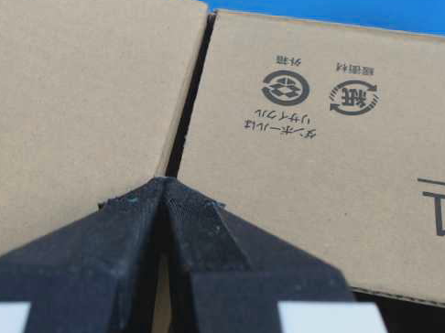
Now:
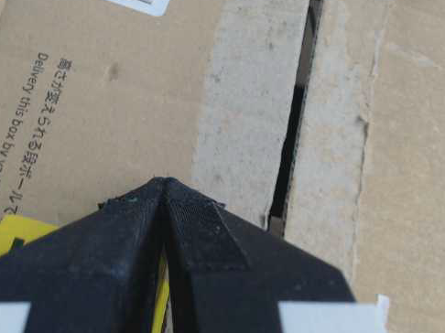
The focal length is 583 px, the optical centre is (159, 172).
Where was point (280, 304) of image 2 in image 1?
on the gripper
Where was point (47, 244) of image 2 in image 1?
on the gripper
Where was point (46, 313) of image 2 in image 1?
on the gripper
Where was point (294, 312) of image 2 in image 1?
on the gripper
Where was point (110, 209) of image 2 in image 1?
on the gripper
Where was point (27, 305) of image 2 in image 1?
on the gripper
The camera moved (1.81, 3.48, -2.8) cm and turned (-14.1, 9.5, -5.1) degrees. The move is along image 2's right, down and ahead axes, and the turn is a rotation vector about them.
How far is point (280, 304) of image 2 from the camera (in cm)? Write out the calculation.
Same point in image 1: it moves with the camera, so can't triangulate
Depth by eye ≈ 7.3 cm
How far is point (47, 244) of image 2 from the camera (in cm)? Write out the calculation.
Same point in image 1: it moves with the camera, so can't triangulate
Depth by eye ≈ 9.2 cm
